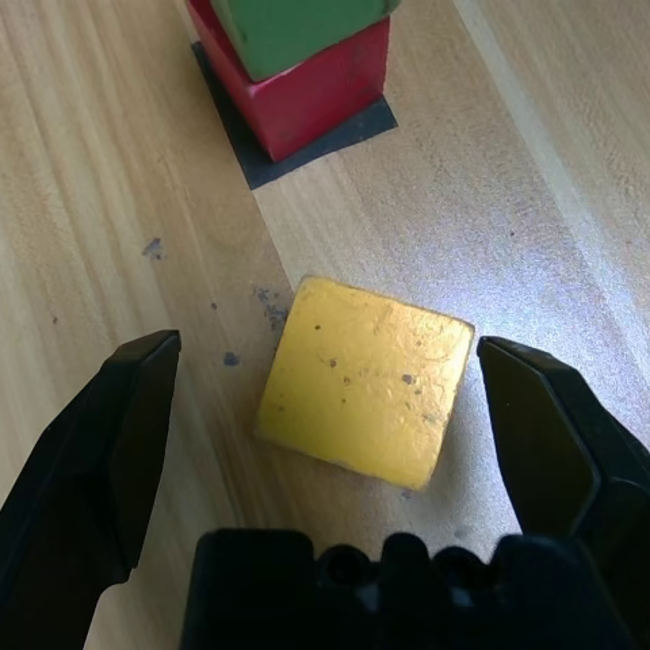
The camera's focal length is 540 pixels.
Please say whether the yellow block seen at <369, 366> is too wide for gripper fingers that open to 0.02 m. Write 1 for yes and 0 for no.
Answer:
1
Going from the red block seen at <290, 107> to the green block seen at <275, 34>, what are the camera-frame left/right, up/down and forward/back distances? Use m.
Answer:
left by 0.003 m, up by 0.005 m, back by 0.028 m
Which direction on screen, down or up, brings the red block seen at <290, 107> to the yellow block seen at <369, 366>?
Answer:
down
